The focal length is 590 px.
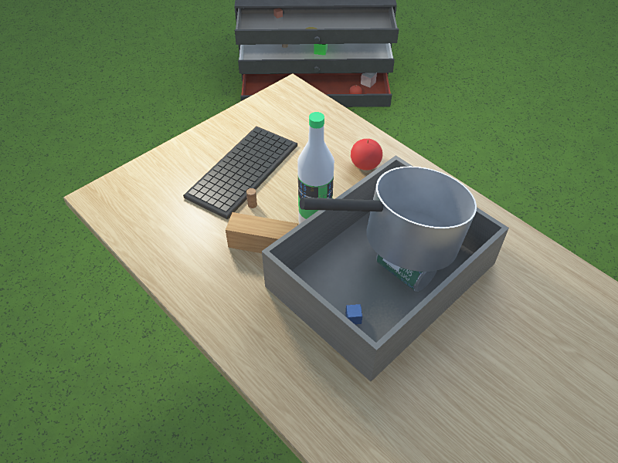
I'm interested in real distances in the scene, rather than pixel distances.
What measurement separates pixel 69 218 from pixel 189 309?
1526 mm

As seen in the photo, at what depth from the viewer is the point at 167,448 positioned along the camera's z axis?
1.87 m

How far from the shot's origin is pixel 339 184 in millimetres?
1436

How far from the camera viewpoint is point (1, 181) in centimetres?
264.3

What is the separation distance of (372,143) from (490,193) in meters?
1.35

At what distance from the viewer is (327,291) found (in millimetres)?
1227

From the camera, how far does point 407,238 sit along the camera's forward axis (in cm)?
110.9

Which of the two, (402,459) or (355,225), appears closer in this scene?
(402,459)

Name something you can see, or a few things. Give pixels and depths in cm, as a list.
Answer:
- cylinder (252,197): 135.5 cm
- keyboard (240,172): 143.7 cm
- bottle (315,166): 118.5 cm
- block (255,231): 125.6 cm

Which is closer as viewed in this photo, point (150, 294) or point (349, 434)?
point (349, 434)

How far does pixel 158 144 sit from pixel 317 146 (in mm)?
1815

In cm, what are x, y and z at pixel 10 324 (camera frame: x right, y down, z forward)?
(-109.8, 34.2, 216.2)

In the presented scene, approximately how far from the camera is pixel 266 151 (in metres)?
1.49

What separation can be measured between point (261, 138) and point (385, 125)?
1499 mm

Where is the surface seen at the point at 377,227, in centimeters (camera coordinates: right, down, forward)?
(13.4, -0.8, 115.6)

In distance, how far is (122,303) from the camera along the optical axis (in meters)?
2.22

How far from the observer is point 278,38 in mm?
2728

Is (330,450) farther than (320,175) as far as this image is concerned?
No
